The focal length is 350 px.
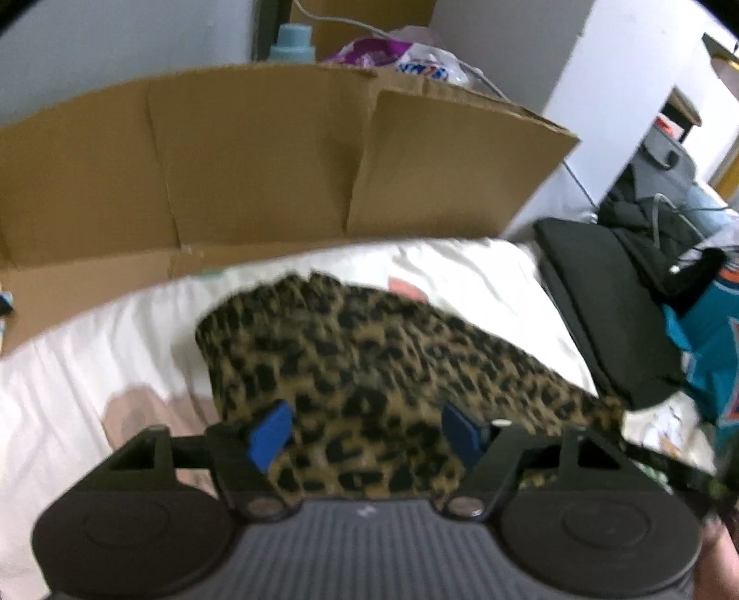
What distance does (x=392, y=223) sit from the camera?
1.275ft

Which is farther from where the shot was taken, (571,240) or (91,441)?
(571,240)

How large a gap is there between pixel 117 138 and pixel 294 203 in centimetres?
19.8

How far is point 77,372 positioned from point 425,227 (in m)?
0.406

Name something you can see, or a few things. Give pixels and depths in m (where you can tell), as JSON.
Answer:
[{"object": "leopard-print garment", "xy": [369, 369]}, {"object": "brown cardboard box wall", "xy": [276, 161], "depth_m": 0.286}, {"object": "white printed bedsheet", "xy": [69, 369]}]

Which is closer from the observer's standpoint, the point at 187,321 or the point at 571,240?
the point at 187,321

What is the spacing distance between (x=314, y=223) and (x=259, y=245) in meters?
0.069

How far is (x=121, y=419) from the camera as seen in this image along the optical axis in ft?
0.677

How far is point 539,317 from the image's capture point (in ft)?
1.226

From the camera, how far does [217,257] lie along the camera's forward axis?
34.7 cm

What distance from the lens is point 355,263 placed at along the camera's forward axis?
34.7 centimetres

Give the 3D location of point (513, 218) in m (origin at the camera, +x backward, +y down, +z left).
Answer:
(-0.406, -0.135, -0.191)

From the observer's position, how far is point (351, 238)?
0.397 meters

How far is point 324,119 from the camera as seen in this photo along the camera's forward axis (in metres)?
0.253

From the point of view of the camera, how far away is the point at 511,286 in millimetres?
383

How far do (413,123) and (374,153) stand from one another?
4.8 cm

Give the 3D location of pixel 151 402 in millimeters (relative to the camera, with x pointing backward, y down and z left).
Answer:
(-224, 64, 170)

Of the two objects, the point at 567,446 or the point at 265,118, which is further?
the point at 265,118
